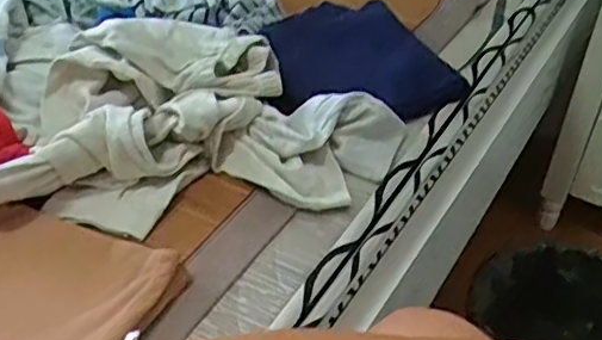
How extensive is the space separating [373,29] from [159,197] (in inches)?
11.80

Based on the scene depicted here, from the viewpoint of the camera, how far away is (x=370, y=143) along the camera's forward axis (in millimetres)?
627

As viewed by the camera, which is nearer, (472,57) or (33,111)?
(33,111)

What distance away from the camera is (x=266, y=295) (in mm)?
526

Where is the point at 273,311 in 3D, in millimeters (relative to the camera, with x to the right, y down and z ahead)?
(-21, 106, 515)

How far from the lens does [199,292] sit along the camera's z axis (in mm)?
520

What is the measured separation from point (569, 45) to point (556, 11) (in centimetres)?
5.1

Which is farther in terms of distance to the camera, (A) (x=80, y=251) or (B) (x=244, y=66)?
(B) (x=244, y=66)

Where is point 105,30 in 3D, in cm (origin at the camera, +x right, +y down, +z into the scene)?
(-18.1, -12.9, 63.7)

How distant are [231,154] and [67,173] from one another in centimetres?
14.2

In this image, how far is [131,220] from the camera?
573 millimetres

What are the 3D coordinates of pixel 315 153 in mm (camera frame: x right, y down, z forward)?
(13, -15, 623)

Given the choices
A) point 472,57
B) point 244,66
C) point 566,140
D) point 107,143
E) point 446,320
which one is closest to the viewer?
point 446,320

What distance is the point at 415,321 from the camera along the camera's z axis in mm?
459

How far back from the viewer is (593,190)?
3.663 feet

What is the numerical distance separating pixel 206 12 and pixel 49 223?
30.4cm

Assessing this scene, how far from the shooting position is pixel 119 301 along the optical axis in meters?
0.499

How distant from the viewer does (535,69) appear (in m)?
0.872

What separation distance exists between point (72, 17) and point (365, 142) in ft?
1.237

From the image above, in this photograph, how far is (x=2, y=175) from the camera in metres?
0.550

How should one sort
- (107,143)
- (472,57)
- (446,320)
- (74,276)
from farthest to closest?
(472,57)
(107,143)
(74,276)
(446,320)

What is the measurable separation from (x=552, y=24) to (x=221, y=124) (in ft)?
1.784
